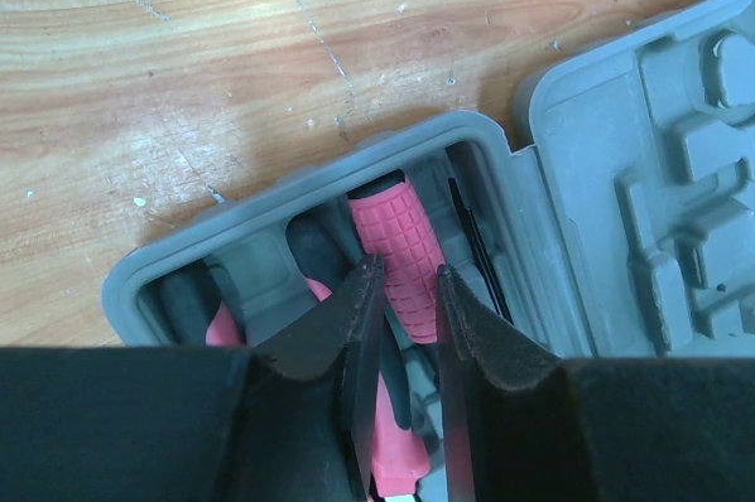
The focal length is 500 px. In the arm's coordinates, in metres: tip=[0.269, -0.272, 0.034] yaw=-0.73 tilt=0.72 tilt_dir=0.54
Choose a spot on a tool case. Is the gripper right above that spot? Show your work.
Tool case: at (644, 228)
Where the gripper would land: (409, 272)
Gap right in the picture ≈ 0.094 m
Gap up in the picture ≈ 0.006 m
Picture right, in the arm's axes = (cos(yaw), sin(yaw)) = (cos(-0.73), sin(-0.73)) = (0.745, -0.667)
Picture up, in the arm's axes = (-sin(yaw), cos(yaw)) = (0.667, 0.745)
Move = gap right × picture right + gap up × picture up = 0.094 × (0.745, -0.667) + 0.006 × (0.667, 0.745) = (0.074, -0.058) m
Goal = tip + move = (0.269, -0.272) + (0.074, -0.058) = (0.343, -0.330) m
Length of the move = √(0.074² + (-0.058)²) = 0.094 m
Lined up (within 0.02 m)? 0.094 ≥ 0.02, so no
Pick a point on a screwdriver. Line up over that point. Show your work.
Screwdriver: at (399, 462)
Where the gripper would land: (409, 272)
Gap right in the picture ≈ -0.002 m
Gap up in the picture ≈ -0.067 m
Picture right, in the arm's axes = (cos(yaw), sin(yaw)) = (cos(-0.73), sin(-0.73)) = (0.745, -0.667)
Picture up, in the arm's axes = (-sin(yaw), cos(yaw)) = (0.667, 0.745)
Move = gap right × picture right + gap up × picture up = -0.002 × (0.745, -0.667) + (-0.067) × (0.667, 0.745) = (-0.046, -0.049) m
Goal = tip + move = (0.269, -0.272) + (-0.046, -0.049) = (0.223, -0.321) m
Length of the move = √((-0.046)² + (-0.049)²) = 0.067 m
Lined up before the move (within 0.02 m)? 0.067 ≥ 0.02, so no
